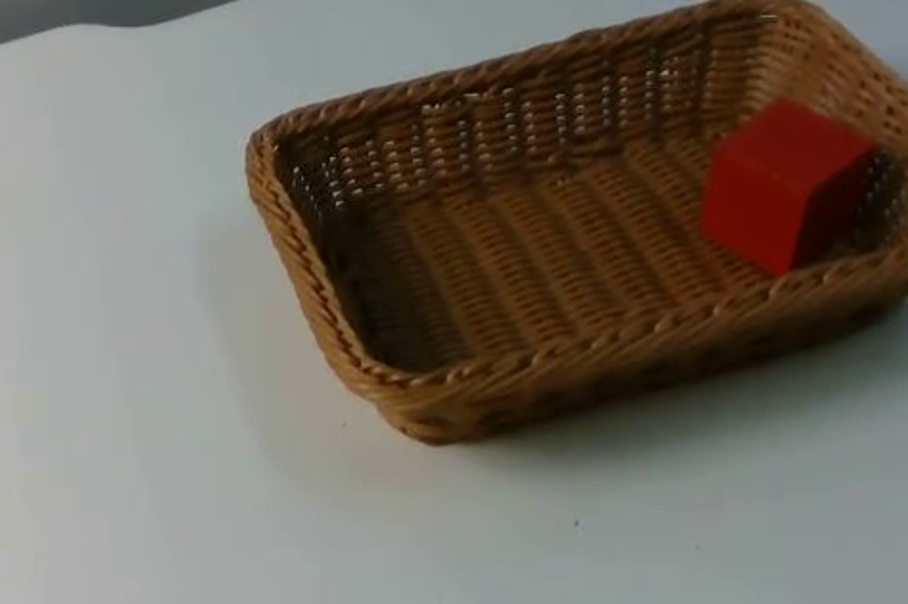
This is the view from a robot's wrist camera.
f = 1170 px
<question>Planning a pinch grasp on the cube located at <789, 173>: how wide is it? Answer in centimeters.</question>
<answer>7.4cm</answer>
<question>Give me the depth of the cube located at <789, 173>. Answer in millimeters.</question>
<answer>528mm</answer>
